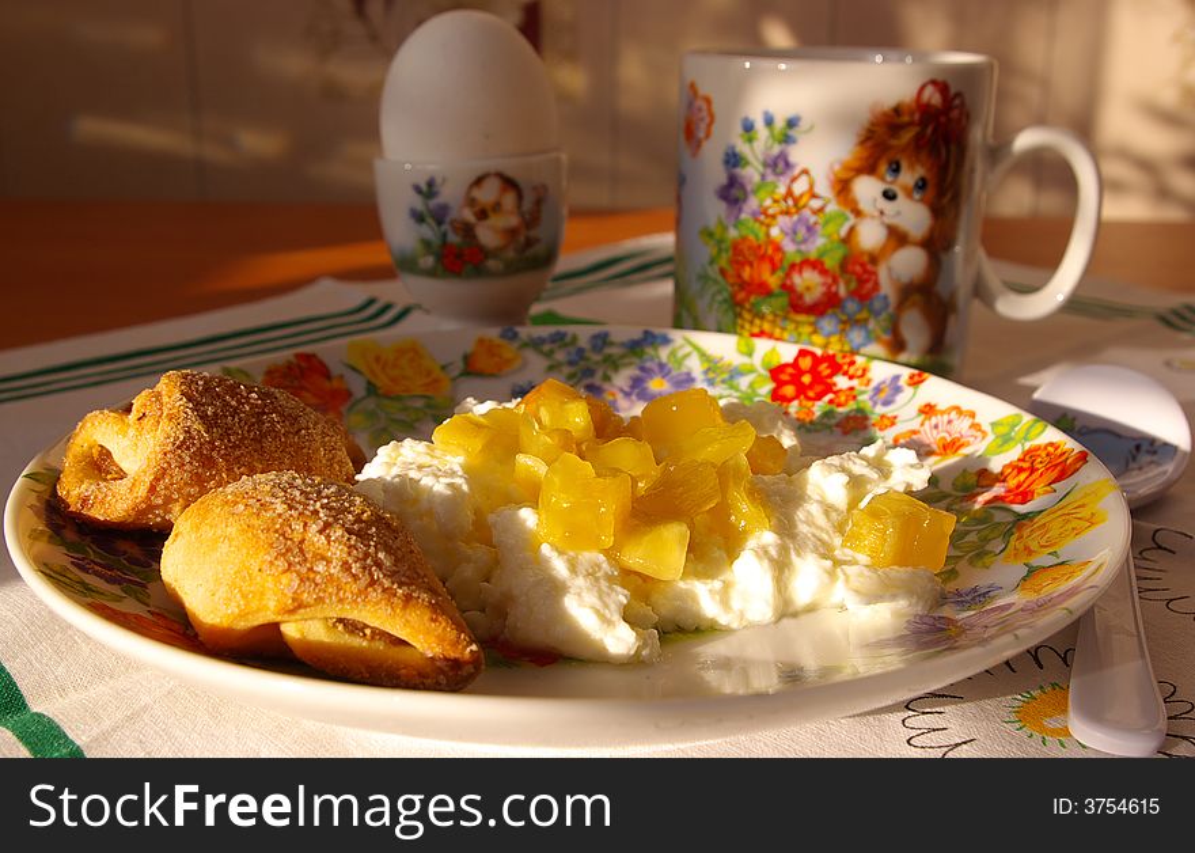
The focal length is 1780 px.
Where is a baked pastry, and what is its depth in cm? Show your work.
Pixel: (317, 583)
Opposite edges: (175, 523), (482, 659)
Size in pixels = √((482 − 175)² + (659 − 523)²) = 336 px
Real size ≈ 5.5 cm
Distance from the camera = focal length × real size ÷ size in pixels = 1780 × 5.5 ÷ 336 = 29.1 cm
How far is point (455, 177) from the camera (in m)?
0.487
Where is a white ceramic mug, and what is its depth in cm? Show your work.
Pixel: (854, 198)
Opposite edges: (679, 174), (1095, 235)
Size in pixels = √((1095 − 679)² + (235 − 174)²) = 420 px
Real size ≈ 10.4 cm
Distance from the camera = focal length × real size ÷ size in pixels = 1780 × 10.4 ÷ 420 = 44.1 cm
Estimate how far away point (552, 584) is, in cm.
30.7
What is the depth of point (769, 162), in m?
0.438
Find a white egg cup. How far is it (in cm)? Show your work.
Pixel: (474, 232)
Opposite edges: (379, 216), (560, 246)
Size in pixels = √((560 − 379)² + (246 − 216)²) = 183 px
Real size ≈ 5.1 cm
Distance from the camera = focal length × real size ÷ size in pixels = 1780 × 5.1 ÷ 183 = 49.6 cm
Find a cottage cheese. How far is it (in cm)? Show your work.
Pixel: (638, 603)
Opposite edges: (427, 554), (928, 571)
Size in pixels = √((928 − 427)² + (571 − 554)²) = 501 px
Real size ≈ 8.9 cm
Distance from the camera = focal length × real size ÷ size in pixels = 1780 × 8.9 ÷ 501 = 31.6 cm
